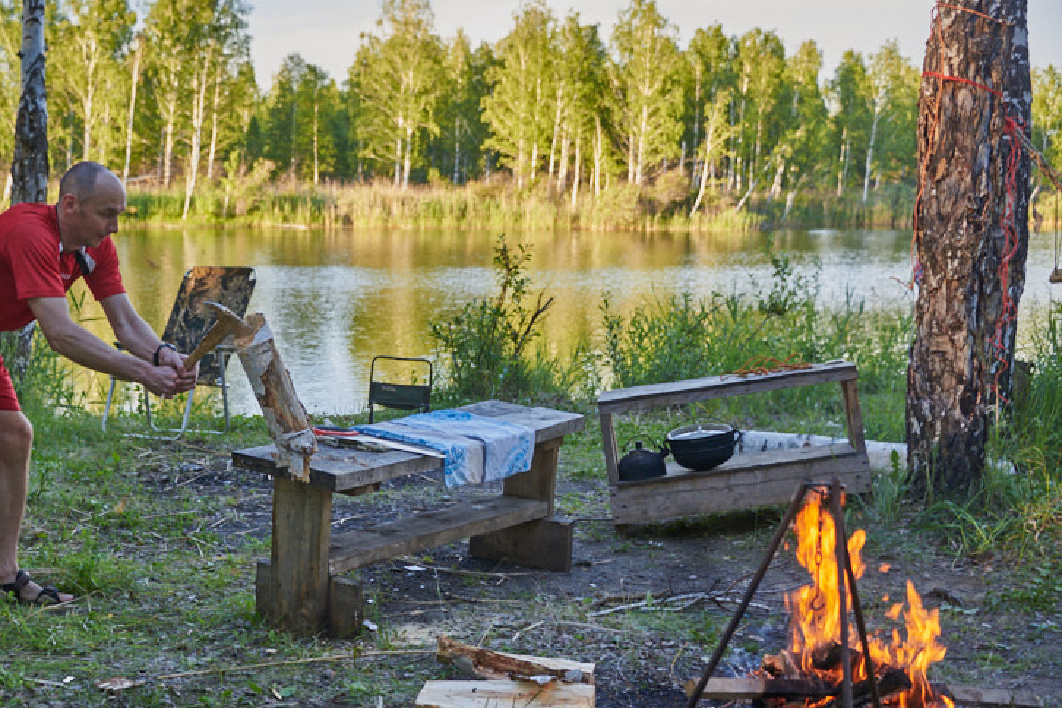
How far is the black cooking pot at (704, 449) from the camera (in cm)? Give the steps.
Edge pixels: (667, 442), (741, 432)
Physical span ≈ 32.8 cm
Apparent span = √((741 − 667)² + (442 − 432)²) = 75 px
Focal length ≈ 1110 px
Depth = focal length × physical span / apparent span = 1110 × 32.8 / 75 = 485.4 cm
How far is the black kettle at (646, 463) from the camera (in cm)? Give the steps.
Edge pixels: (617, 464), (665, 464)
Physical span ≈ 21.2 cm
Apparent span = 665 − 617 = 48 px
Depth = focal length × physical span / apparent span = 1110 × 21.2 / 48 = 490.2 cm
